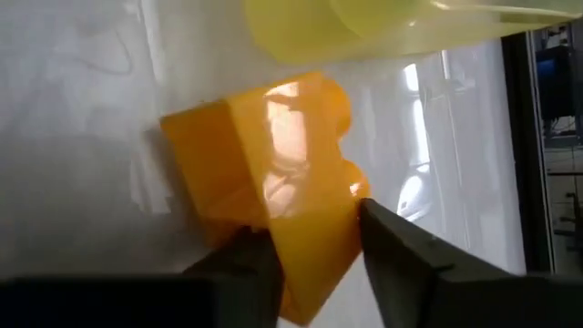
Is point [112, 163] less than 6.7 centimetres away from where the picture was taken? Answer yes or no.
No.
I'd like the distance from the camera to point [353, 185]. [cm] Leave out the unit.
9.4
Camera-to-point [536, 144] range? [cm] Leave out the unit.
28.2
Point [247, 230] is it farther from camera than point [230, 89]? Answer yes or no.
No.
If I'm looking through this camera, how far away is point [264, 199]? [cm] Leave out the unit.
7.3
Find the depth of point [456, 265]. [cm] Leave out the unit.
6.0
Estimate, in the real 3D scene, the distance from point [353, 185] to point [536, 144]. [cm] Leave out the unit.
28.8
